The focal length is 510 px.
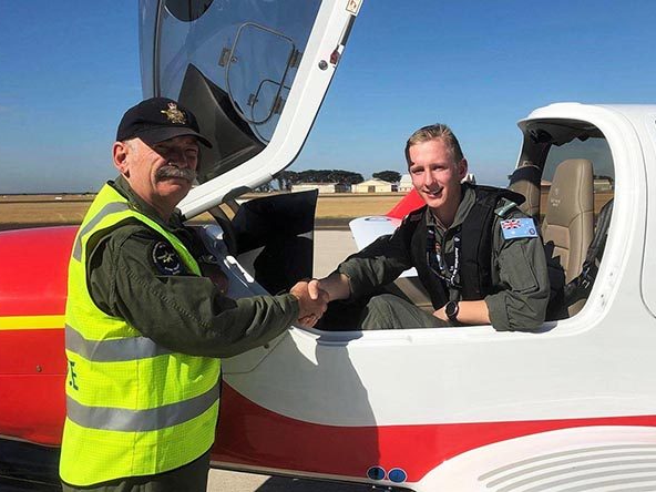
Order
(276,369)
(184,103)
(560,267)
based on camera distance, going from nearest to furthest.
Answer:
(276,369) → (184,103) → (560,267)

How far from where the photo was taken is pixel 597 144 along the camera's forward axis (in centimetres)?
222

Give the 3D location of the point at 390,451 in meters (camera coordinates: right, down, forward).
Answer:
(0.20, 0.64, 1.58)

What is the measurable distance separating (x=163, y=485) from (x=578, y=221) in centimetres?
205

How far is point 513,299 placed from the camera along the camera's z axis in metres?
1.52

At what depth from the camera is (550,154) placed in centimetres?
281

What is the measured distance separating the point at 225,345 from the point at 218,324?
0.06 m

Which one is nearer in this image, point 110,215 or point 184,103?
point 110,215

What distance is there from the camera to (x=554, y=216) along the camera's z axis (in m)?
2.61

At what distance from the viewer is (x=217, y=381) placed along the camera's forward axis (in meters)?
1.41

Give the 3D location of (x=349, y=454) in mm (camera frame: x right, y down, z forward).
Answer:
(68, 654, 1597)

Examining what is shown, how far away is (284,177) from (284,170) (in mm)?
179

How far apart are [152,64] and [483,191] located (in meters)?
1.39

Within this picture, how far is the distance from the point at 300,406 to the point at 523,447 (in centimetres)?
69

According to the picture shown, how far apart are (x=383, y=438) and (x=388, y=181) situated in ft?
10.9

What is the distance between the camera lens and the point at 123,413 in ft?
4.08

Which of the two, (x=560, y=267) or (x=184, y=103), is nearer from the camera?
(x=184, y=103)

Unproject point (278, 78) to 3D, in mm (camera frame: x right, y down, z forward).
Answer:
(-162, -553, 1684)

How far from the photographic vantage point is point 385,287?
2.39 meters

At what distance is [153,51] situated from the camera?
2.05 metres

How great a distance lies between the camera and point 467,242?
5.78ft

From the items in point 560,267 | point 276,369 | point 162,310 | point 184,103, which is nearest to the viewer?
point 162,310

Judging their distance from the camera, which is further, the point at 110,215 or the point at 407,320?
the point at 407,320
